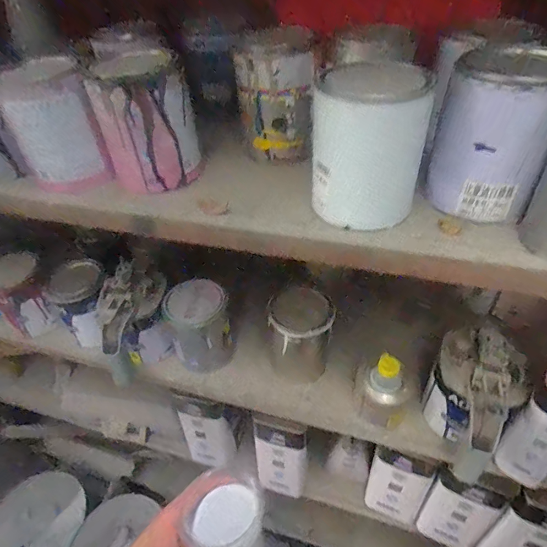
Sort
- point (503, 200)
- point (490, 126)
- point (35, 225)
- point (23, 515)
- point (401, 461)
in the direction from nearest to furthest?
point (490, 126)
point (503, 200)
point (35, 225)
point (401, 461)
point (23, 515)

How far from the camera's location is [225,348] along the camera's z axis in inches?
26.71

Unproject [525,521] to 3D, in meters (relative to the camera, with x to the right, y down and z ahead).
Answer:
(0.404, 0.397, 0.615)

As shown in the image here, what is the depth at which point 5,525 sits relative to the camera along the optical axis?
1.05 metres

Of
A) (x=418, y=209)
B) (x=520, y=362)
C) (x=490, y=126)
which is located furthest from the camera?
(x=520, y=362)

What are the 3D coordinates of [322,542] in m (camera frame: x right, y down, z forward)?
(0.155, 0.844, 1.206)

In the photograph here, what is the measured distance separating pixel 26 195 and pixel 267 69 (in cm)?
31.0

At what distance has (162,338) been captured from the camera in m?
0.68

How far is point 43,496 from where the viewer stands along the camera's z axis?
1101mm

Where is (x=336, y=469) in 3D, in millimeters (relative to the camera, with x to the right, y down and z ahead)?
(133, 415, 812)

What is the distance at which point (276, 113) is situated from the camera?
1.510ft

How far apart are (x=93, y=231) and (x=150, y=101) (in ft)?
0.93

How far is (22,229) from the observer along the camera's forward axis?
537mm

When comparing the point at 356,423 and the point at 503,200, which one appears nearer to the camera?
the point at 503,200

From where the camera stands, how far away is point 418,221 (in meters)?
0.39

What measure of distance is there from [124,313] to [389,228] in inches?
16.71

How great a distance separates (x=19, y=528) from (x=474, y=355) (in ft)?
4.13

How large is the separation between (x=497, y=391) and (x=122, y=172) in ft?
1.70

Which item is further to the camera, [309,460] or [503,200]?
[309,460]

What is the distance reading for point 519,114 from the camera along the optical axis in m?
0.32

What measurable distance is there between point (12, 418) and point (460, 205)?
3.862 ft

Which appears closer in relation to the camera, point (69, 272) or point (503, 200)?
point (503, 200)

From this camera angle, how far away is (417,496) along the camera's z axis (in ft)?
2.40
